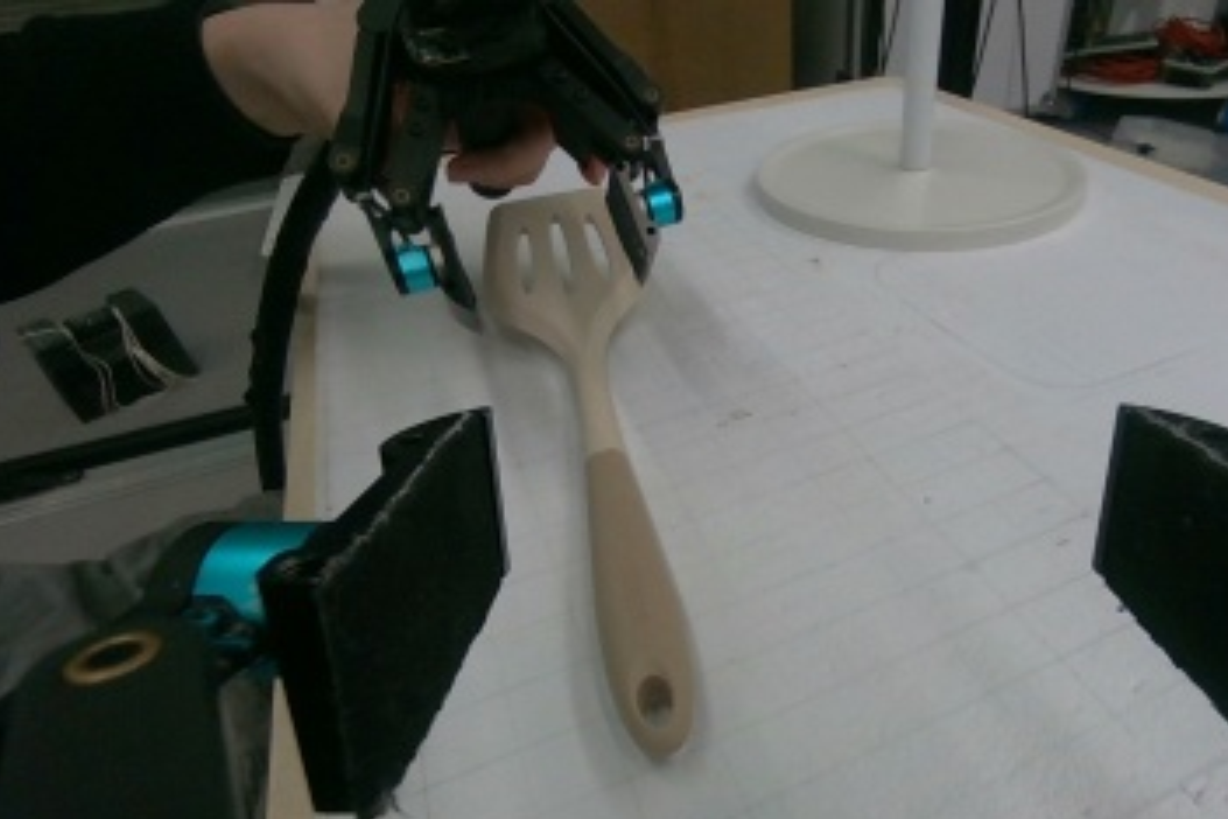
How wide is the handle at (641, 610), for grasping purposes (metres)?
0.024 metres
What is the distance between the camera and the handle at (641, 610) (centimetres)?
21.1 centimetres
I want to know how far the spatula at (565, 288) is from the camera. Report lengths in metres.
0.365 metres
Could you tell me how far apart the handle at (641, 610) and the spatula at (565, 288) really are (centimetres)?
20.0 centimetres
